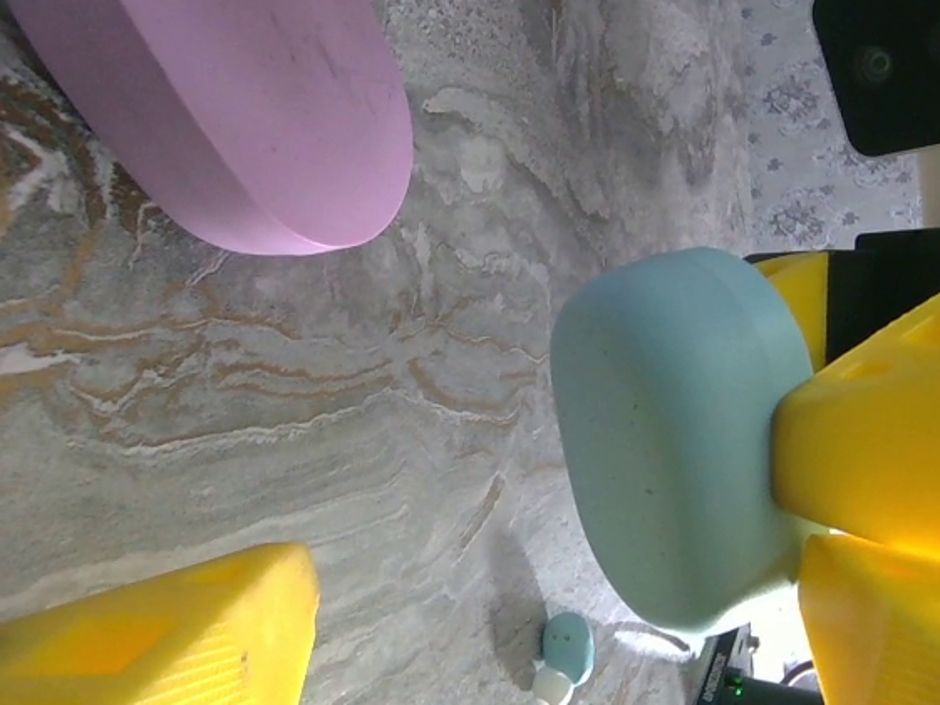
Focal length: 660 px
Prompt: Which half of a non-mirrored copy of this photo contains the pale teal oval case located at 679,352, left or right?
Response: right

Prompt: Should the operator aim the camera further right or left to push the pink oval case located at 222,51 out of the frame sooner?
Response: right

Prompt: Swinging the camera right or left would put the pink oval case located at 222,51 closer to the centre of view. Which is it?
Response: left

